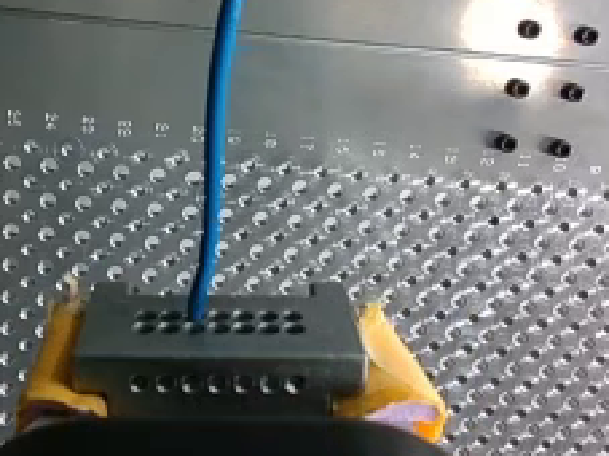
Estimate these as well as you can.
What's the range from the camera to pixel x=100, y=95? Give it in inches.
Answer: 17 inches
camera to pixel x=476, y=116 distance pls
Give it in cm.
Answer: 45 centimeters
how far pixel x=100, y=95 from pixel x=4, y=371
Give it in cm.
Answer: 18 centimeters
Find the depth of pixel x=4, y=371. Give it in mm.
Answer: 464 millimeters
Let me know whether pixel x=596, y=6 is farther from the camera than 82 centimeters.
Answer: no
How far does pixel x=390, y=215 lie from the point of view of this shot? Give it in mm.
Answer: 464 millimeters
